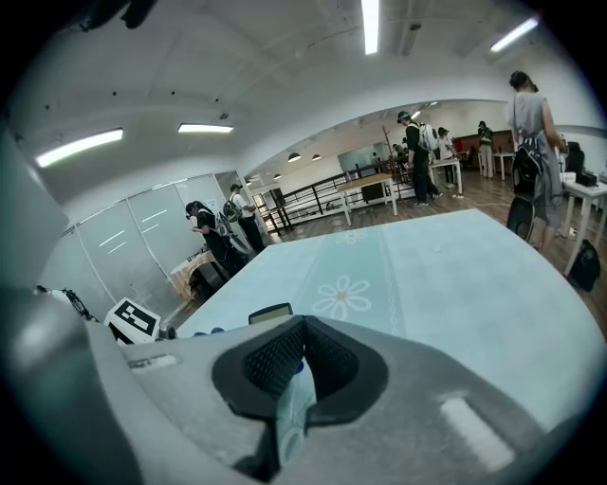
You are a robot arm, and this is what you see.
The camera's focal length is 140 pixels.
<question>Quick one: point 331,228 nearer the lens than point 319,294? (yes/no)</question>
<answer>No.</answer>
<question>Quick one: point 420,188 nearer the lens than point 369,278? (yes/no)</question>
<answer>No.</answer>
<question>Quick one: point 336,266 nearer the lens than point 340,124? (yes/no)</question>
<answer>Yes.</answer>
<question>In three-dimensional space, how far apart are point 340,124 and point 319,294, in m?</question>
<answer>3.80 meters.</answer>
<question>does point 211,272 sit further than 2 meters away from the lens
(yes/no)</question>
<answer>Yes.</answer>
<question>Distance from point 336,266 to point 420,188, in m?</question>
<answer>2.87 meters.</answer>
